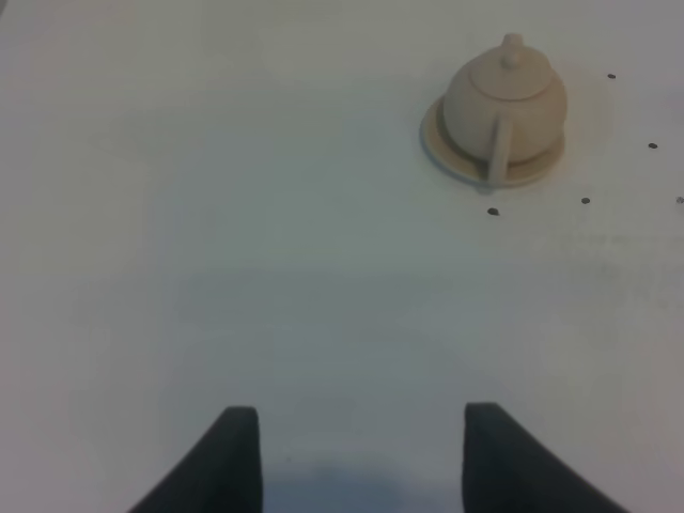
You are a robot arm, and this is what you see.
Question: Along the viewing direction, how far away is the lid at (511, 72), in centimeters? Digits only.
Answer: 44.1

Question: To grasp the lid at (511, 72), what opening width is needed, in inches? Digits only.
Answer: 2.0

